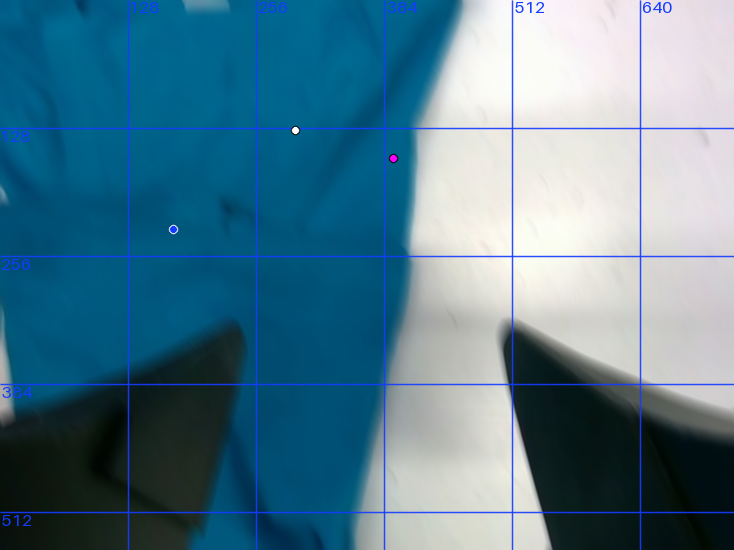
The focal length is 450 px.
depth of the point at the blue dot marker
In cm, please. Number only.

24.3

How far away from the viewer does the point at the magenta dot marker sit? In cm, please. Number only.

23.8

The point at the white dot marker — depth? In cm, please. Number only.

23.8

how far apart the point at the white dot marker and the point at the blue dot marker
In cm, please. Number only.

8.5

